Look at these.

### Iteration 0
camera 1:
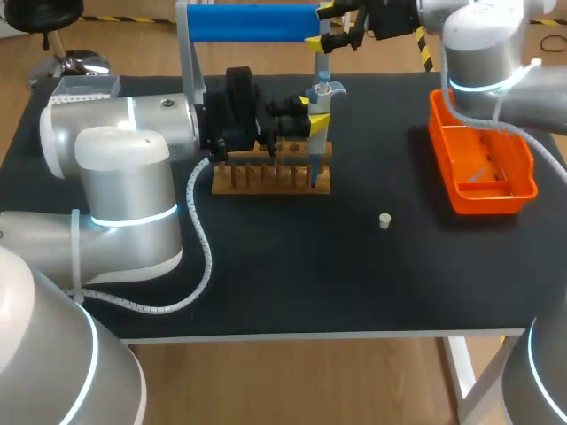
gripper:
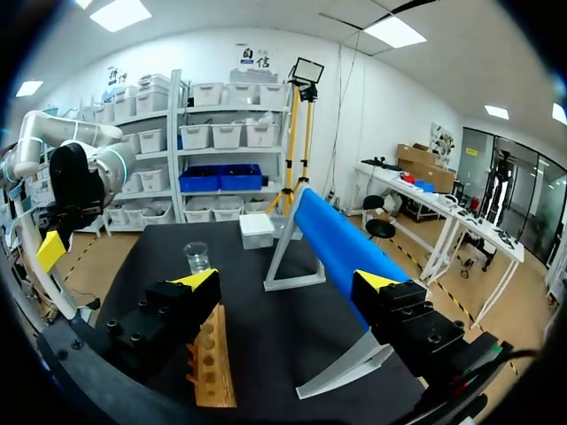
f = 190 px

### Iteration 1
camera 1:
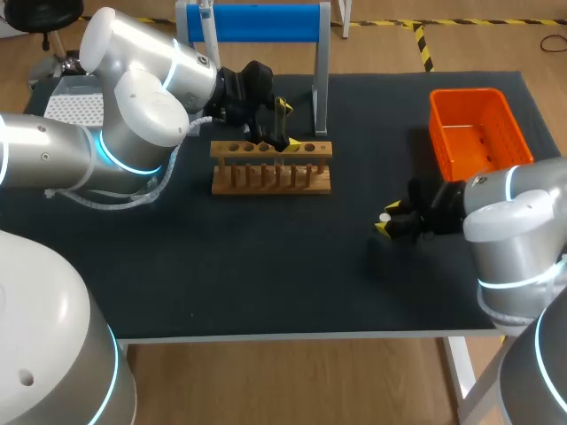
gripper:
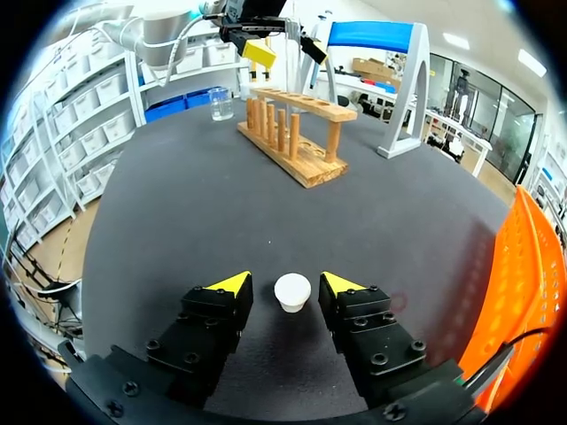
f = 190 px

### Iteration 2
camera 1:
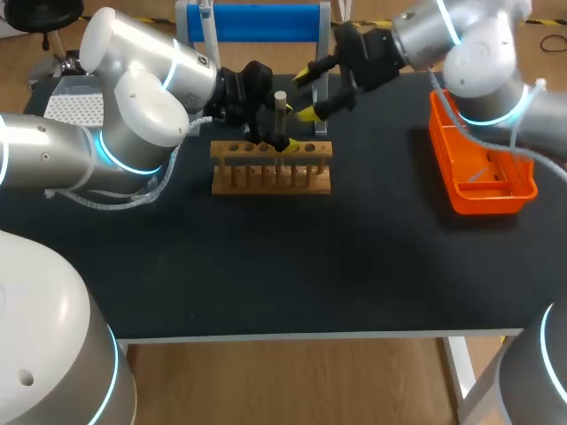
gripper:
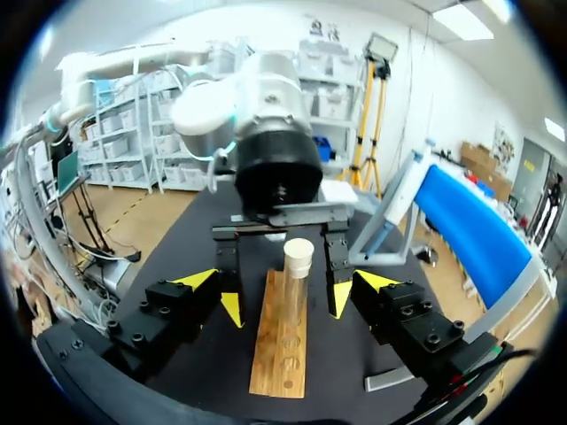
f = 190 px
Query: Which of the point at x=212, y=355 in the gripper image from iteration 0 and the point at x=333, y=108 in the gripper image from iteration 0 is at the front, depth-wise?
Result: the point at x=212, y=355 in the gripper image from iteration 0
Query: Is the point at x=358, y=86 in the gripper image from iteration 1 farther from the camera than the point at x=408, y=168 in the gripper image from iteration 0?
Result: no
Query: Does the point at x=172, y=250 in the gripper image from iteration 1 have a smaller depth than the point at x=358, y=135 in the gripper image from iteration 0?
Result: yes
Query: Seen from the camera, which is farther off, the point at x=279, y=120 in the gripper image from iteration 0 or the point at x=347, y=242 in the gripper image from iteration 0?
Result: the point at x=279, y=120 in the gripper image from iteration 0
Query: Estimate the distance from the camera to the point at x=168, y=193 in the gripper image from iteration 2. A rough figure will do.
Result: 213 centimetres
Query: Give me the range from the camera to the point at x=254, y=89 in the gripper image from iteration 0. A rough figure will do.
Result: 153 centimetres
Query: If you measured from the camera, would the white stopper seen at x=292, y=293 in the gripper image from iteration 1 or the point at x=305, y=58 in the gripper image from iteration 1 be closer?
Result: the white stopper seen at x=292, y=293 in the gripper image from iteration 1
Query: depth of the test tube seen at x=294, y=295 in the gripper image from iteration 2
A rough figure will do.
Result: 16 centimetres
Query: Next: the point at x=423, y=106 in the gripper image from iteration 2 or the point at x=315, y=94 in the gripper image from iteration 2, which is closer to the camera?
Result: the point at x=315, y=94 in the gripper image from iteration 2
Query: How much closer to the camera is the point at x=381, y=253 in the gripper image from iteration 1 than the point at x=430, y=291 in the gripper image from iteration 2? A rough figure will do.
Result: 16 centimetres
